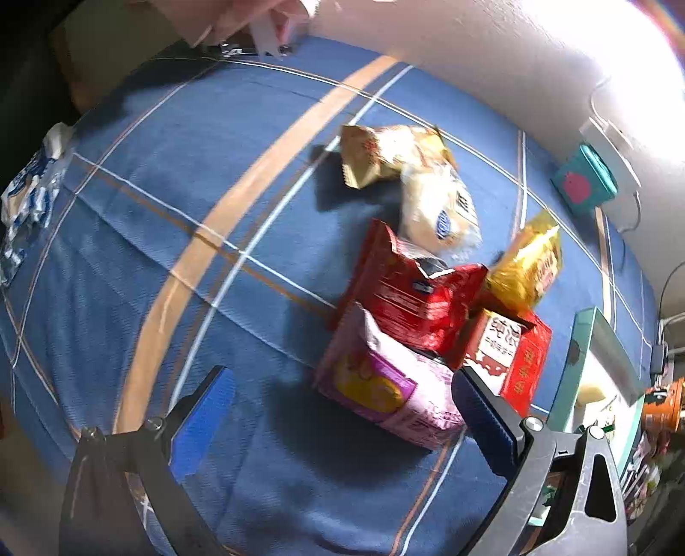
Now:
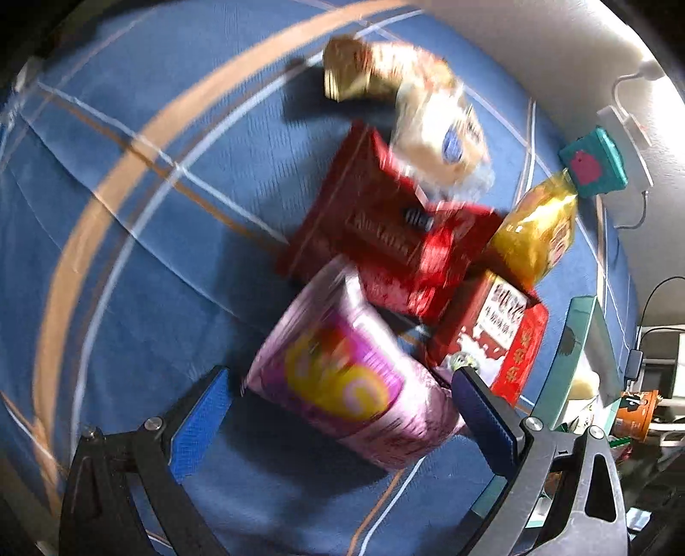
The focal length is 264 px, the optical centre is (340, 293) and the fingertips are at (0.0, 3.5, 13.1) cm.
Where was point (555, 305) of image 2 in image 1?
[557, 323]
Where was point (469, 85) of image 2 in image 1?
[464, 139]
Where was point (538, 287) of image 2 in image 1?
[536, 311]
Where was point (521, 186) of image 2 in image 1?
[515, 224]
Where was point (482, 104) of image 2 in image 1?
[477, 156]
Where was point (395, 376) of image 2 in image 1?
[407, 381]
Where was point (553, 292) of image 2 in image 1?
[553, 313]
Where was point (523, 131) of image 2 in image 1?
[515, 170]
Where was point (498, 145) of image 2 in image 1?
[492, 193]
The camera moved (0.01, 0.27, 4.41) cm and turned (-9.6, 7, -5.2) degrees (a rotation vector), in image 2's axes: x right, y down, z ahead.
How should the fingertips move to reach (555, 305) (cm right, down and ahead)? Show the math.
Same point in image 1: (557, 323)
Lens distortion: too large to triangulate
Estimated depth: about 16.1 cm
Right of the camera: about 17.5 cm
Down from the camera: about 1.0 cm
From the fingertips = (right, down, depth) - fingertips = (17.5, 1.0, 16.1) - (0.0, 3.5, 13.1) = (17.5, -2.5, 3.0) cm
Between the fingers? no
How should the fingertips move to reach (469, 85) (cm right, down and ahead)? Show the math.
Same point in image 1: (464, 139)
Lens distortion: too large to triangulate
Estimated depth: about 15.7 cm
Right of the camera: about 11.5 cm
Down from the camera: about -18.5 cm
From the fingertips = (right, down, depth) - fingertips = (11.5, -18.5, 15.7) - (0.0, 3.5, 13.1) = (11.5, -22.0, 2.6) cm
Between the fingers? no
